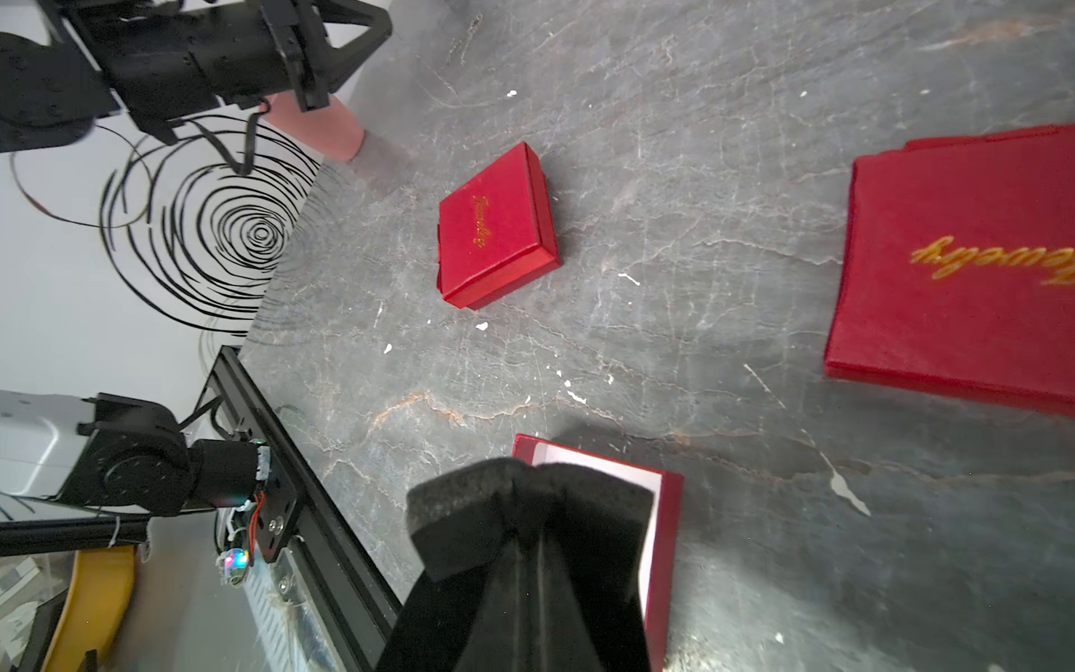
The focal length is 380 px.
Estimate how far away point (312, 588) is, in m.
0.32
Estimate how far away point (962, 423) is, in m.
0.13
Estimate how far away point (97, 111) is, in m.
0.25
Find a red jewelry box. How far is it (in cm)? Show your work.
Location: (494, 234)
Opposite edges: (439, 258), (548, 201)
Span in the image = √((548 - 439)² + (258 - 201)²) = 123 px
Real span ≈ 8.9 cm
Depth = focal length × real span / span in the image = 380 × 8.9 / 123 = 27.5 cm
